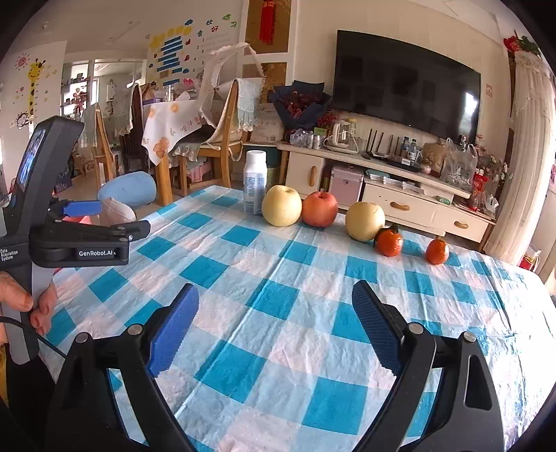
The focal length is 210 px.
What's the z-distance of the surface at <144, 285> from the camera? Give it in millimeters. Format: JSON
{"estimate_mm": 252}
From the camera's point of view, is the surface at <329, 232> or the surface at <291, 266> farther away? Format: JSON
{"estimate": "surface at <329, 232>"}
How far back from the lens is the surface at <194, 149>? Give it in millimeters. Format: JSON
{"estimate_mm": 1371}
How far does the camera sit from the surface at <351, 195>? Give it in millimeters. Format: JSON
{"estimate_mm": 1330}
Q: distance between the surface at <369, 226> and the surface at <194, 149>? Give it in millimeters. Format: JSON
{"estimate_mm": 1369}
Give me the depth of the surface at <210, 244>. Give it in millimeters. Format: JSON
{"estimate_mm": 353}
Measure how far the surface at <329, 232> and the surface at <144, 285> are from each other. Give it in millimeters. Format: JSON
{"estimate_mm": 346}
